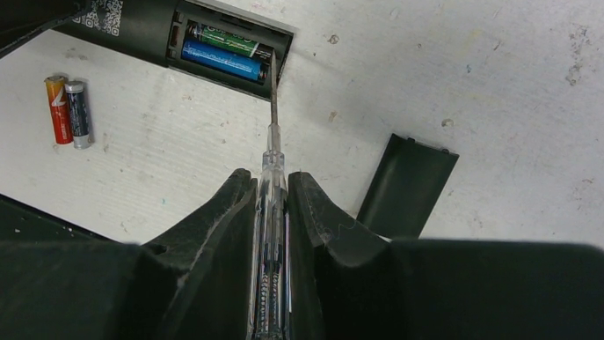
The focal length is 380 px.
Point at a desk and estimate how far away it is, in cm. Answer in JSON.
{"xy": [479, 49], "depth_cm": 19.3}
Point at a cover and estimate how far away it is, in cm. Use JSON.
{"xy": [403, 185], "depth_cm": 22.1}
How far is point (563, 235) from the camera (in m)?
0.23
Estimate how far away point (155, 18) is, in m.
0.20
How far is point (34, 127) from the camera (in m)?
0.25
